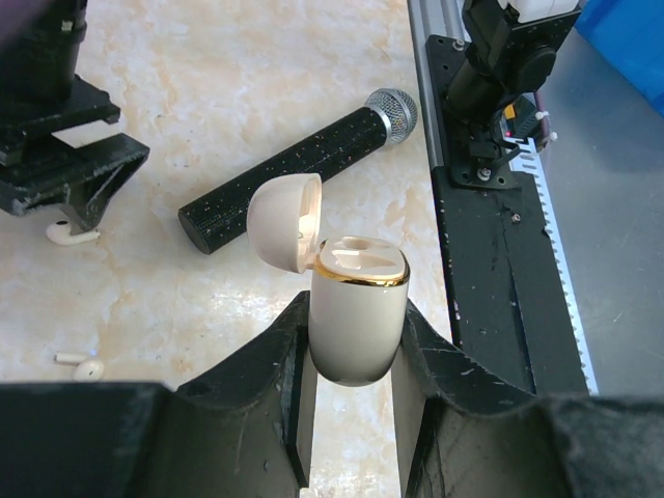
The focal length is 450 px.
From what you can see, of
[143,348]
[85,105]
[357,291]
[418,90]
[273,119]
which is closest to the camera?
[357,291]

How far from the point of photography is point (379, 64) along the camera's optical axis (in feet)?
1.557

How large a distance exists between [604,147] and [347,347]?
1.784ft

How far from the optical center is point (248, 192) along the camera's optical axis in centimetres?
33.3

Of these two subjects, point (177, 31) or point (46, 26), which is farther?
point (177, 31)

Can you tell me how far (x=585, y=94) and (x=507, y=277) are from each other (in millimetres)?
305

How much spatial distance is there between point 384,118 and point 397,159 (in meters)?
0.053

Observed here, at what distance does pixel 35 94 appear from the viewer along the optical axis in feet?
0.745

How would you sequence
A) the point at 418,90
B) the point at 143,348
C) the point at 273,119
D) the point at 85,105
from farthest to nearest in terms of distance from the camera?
the point at 418,90, the point at 273,119, the point at 143,348, the point at 85,105

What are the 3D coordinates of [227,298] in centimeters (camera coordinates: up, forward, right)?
(-3.6, 33.3, -7.6)

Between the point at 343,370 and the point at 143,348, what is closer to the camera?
the point at 343,370

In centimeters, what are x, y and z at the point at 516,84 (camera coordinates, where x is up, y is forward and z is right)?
(13.9, 37.0, 15.6)

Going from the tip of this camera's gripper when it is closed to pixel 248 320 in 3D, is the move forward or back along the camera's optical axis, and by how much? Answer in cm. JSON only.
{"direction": "forward", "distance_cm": 18.1}

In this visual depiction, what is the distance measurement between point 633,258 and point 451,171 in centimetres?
21.8

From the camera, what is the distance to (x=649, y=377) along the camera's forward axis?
0.396m

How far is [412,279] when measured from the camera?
1.245 feet

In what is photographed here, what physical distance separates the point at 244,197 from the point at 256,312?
8.5 cm

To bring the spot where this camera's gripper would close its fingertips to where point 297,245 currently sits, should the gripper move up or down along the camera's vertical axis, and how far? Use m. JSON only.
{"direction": "up", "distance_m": 0.020}

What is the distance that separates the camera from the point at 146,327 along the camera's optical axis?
0.311 metres

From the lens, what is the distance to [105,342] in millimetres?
301

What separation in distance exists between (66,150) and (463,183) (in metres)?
0.322

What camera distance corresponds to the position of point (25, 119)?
219 millimetres

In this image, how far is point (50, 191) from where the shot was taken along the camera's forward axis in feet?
0.721

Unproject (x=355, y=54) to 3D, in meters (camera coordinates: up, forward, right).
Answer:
(0.205, 0.471, 0.025)

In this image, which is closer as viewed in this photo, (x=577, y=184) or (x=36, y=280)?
(x=36, y=280)

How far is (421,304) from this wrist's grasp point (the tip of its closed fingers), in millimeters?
234

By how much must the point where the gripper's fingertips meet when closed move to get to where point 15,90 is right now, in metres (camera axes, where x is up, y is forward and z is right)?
(0.095, 0.072, -0.159)
